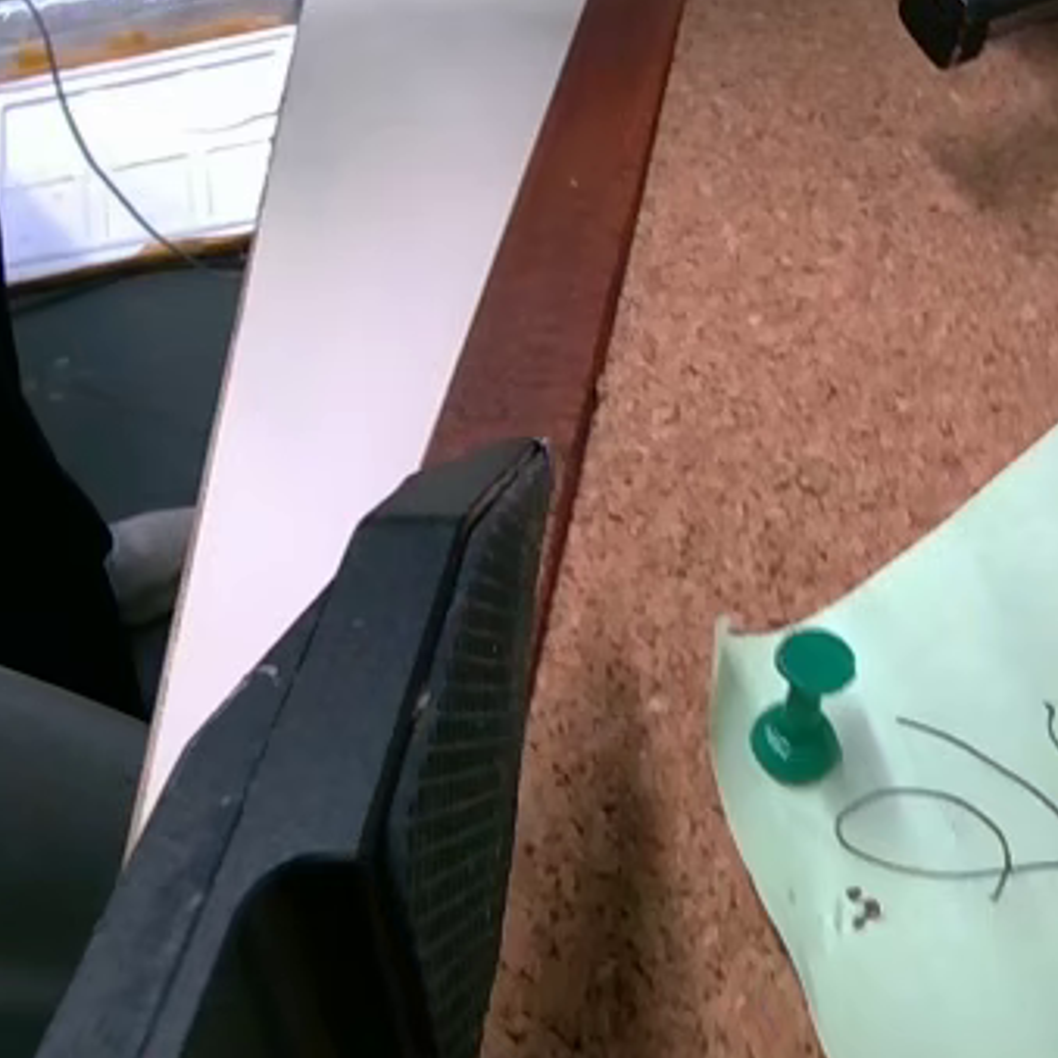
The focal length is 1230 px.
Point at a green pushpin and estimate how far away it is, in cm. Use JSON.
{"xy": [797, 750], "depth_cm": 10.5}
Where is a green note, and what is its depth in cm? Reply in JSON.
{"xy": [978, 894], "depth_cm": 9.7}
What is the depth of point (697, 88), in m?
0.201
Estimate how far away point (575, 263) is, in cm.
16.3
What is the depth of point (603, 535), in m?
0.129
